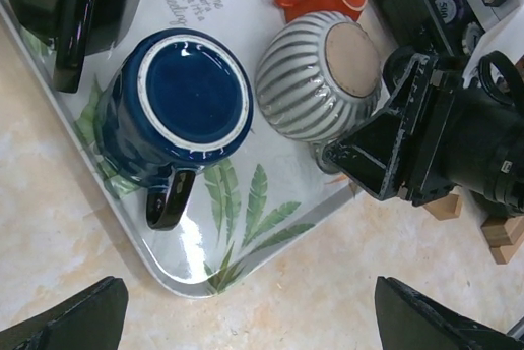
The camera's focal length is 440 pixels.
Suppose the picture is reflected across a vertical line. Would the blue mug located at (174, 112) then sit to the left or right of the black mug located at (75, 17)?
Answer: left
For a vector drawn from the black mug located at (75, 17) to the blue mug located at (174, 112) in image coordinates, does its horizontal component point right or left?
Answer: right
